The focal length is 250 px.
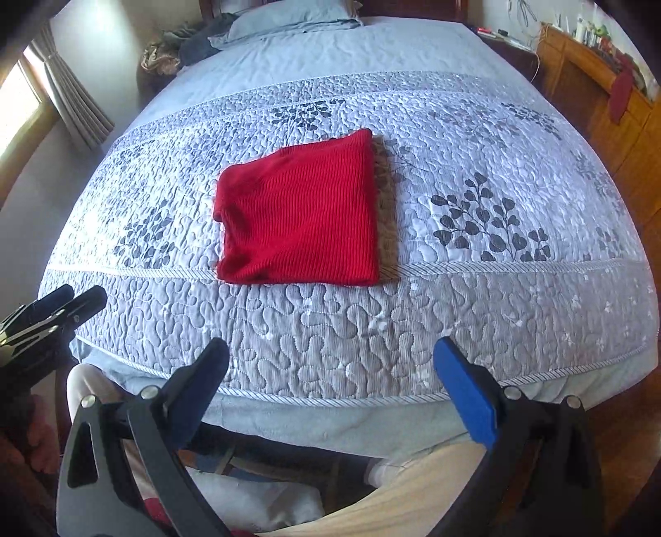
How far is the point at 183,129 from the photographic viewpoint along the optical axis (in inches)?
23.21

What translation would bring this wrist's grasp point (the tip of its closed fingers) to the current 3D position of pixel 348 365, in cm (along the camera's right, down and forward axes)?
(1.8, 6.8, 14.0)

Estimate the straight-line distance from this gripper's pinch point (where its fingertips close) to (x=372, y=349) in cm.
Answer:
16.1

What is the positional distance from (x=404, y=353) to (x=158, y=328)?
0.345 m

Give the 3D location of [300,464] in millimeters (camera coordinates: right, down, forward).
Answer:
(-84, 521, 538)

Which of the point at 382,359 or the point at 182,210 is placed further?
the point at 182,210

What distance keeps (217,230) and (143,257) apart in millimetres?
168

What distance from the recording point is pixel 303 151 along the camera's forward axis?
1.339 ft

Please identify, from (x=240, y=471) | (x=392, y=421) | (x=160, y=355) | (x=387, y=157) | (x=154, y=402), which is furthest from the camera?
(x=240, y=471)

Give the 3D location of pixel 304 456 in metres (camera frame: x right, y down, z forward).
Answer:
(-0.075, 0.504, 0.559)

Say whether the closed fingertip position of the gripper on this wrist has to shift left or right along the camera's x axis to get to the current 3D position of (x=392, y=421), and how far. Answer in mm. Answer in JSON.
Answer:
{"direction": "right", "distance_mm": 67}

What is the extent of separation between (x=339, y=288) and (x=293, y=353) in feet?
0.313

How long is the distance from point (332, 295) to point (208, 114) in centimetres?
70.6

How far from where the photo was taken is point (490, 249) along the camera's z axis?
29.7cm

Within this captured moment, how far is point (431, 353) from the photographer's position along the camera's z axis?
260 millimetres

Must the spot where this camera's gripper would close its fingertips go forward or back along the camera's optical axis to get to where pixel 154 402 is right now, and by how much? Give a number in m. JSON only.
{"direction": "back", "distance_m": 0.065}

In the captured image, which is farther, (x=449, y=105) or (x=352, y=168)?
(x=449, y=105)

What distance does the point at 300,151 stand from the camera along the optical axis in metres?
0.411

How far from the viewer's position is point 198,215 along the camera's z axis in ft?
1.354

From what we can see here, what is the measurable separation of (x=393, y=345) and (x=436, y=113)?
47.9 cm

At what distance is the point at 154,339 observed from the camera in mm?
305

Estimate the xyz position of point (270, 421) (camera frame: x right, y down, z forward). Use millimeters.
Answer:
(-75, 186, 270)

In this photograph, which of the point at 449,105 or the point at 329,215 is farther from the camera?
the point at 449,105

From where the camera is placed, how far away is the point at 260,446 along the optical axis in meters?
0.585

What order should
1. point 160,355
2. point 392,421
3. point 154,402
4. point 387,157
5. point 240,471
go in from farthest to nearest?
point 240,471
point 387,157
point 160,355
point 392,421
point 154,402

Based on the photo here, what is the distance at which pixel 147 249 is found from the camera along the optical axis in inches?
15.30

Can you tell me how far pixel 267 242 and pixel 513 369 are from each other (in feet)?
1.175
